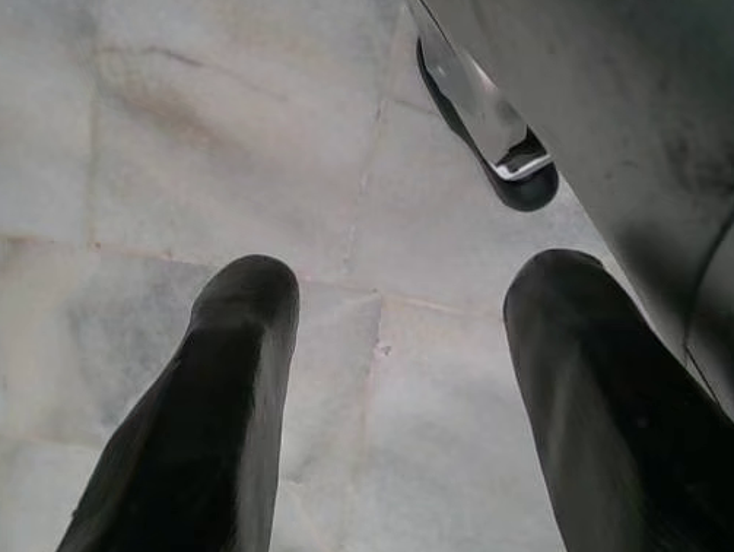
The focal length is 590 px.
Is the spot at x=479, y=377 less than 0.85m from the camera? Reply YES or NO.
YES

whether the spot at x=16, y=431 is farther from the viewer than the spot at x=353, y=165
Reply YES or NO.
YES

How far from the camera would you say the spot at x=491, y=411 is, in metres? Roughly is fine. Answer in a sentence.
From the viewpoint of this photo, the spot at x=491, y=411 is 0.61m away.

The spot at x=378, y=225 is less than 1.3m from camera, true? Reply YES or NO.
YES

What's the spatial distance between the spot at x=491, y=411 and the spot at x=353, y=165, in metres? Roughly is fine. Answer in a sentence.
Going straight from the spot at x=491, y=411 to the spot at x=353, y=165 covers 0.29m.

